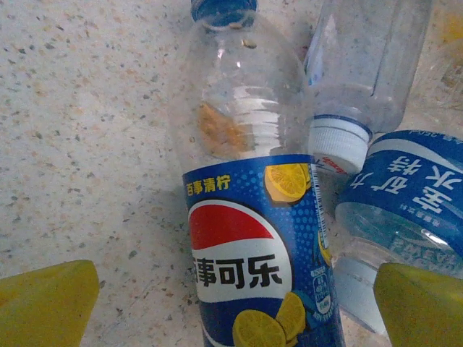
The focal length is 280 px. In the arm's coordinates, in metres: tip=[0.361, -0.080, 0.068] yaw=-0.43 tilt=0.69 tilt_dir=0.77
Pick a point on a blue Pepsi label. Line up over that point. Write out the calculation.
Blue Pepsi label: pixel (249, 246)
Where the gripper would land: (231, 274)
Offset right in the picture ≈ 0.006 m
Offset up in the picture ≈ 0.009 m
Picture right, in the arm's axes = (cos(yaw), sin(yaw)) = (cos(-0.43), sin(-0.43)) = (0.909, -0.417)
Picture up, in the arm's axes = (-sin(yaw), cos(yaw)) = (0.417, 0.909)
Move = offset right * picture right + offset up * picture up = 0.006 * (0.909, -0.417) + 0.009 * (0.417, 0.909) = (0.009, 0.006) m
New position = tip + move = (0.361, -0.080) + (0.009, 0.006) = (0.370, -0.074) m
Length of the move = sqrt(0.009^2 + 0.006^2) = 0.011 m
Lined up already (within 0.02 m)? 0.011 < 0.02, so yes
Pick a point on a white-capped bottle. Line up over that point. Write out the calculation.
White-capped bottle: pixel (362, 79)
Where the gripper would land: (231, 274)
Offset right in the picture ≈ 0.070 m
Offset up in the picture ≈ 0.087 m
Picture right, in the arm's axes = (cos(yaw), sin(yaw)) = (cos(-0.43), sin(-0.43)) = (0.909, -0.417)
Picture up, in the arm's axes = (-sin(yaw), cos(yaw)) = (0.417, 0.909)
Move = offset right * picture right + offset up * picture up = 0.070 * (0.909, -0.417) + 0.087 * (0.417, 0.909) = (0.100, 0.050) m
New position = tip + move = (0.361, -0.080) + (0.100, 0.050) = (0.461, -0.030) m
Length of the move = sqrt(0.100^2 + 0.050^2) = 0.112 m
Lined up already (within 0.02 m)? 0.112 >= 0.02, so no
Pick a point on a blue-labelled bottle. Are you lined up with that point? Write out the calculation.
Blue-labelled bottle: pixel (398, 191)
Where the gripper would land: (231, 274)
Offset right in the picture ≈ 0.073 m
Offset up in the picture ≈ 0.029 m
Picture right, in the arm's axes = (cos(yaw), sin(yaw)) = (cos(-0.43), sin(-0.43)) = (0.909, -0.417)
Picture up, in the arm's axes = (-sin(yaw), cos(yaw)) = (0.417, 0.909)
Move = offset right * picture right + offset up * picture up = 0.073 * (0.909, -0.417) + 0.029 * (0.417, 0.909) = (0.078, -0.004) m
New position = tip + move = (0.361, -0.080) + (0.078, -0.004) = (0.439, -0.084) m
Length of the move = sqrt(0.078^2 + (-0.004)^2) = 0.078 m
Lined up (within 0.02 m)? 0.078 >= 0.02, so no
